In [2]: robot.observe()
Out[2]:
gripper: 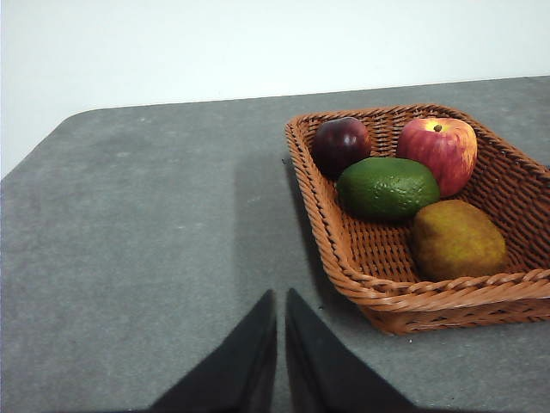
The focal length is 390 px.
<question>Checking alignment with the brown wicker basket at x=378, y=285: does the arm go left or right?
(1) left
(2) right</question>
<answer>2</answer>
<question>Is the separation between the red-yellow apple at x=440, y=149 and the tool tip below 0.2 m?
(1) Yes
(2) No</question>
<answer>2</answer>
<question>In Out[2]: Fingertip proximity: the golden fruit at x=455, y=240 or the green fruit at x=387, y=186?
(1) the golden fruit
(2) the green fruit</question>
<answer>1</answer>
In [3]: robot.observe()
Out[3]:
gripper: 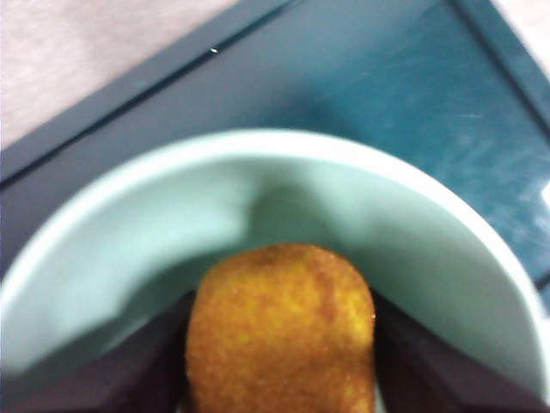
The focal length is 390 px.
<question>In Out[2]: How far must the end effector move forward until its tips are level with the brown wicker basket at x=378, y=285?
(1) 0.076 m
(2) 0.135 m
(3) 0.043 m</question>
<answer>1</answer>
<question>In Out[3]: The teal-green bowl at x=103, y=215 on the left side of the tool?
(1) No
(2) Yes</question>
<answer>2</answer>
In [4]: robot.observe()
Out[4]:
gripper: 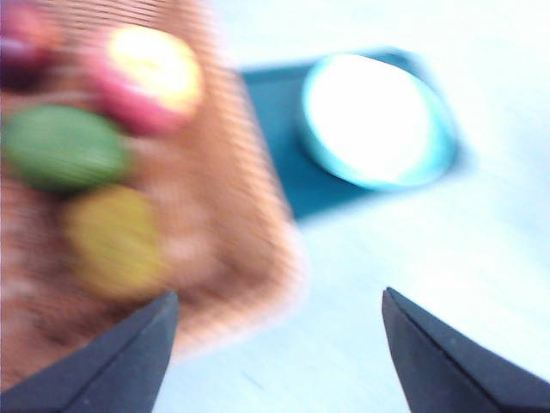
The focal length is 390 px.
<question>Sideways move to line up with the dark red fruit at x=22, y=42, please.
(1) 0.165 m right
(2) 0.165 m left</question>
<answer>2</answer>
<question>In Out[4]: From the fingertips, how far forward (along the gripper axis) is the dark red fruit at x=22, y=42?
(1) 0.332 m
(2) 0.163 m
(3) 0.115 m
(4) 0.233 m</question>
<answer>2</answer>
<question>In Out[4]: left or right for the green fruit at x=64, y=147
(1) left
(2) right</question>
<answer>1</answer>
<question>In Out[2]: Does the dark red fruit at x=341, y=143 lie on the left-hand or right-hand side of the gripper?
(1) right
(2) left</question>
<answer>1</answer>
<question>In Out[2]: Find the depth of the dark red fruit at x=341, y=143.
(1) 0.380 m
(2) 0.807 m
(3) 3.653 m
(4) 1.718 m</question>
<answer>1</answer>
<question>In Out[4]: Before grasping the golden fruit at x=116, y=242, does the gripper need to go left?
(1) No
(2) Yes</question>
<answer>2</answer>
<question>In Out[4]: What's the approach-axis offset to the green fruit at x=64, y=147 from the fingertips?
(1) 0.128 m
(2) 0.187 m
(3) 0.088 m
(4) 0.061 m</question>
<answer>1</answer>
